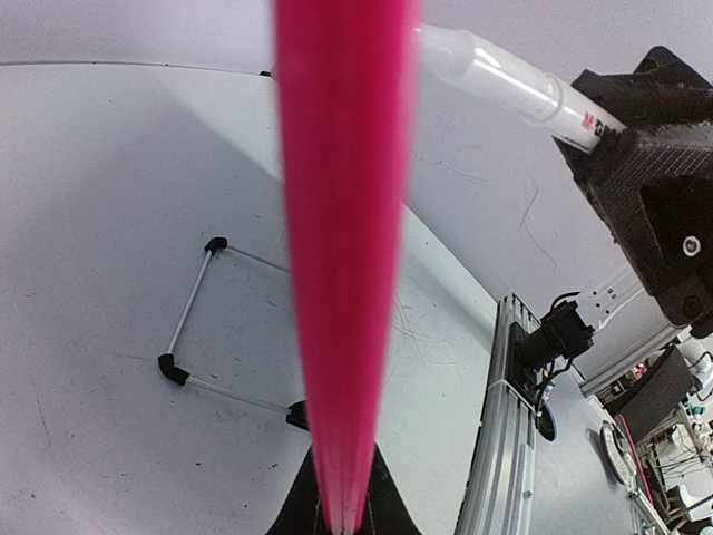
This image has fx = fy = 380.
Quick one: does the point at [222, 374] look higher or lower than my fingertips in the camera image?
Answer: The point at [222, 374] is higher in the camera image.
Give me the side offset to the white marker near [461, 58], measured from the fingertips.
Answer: About 0.015 m right.
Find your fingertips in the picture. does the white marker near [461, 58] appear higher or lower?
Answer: In the picture, the white marker near [461, 58] appears higher than the fingertips.
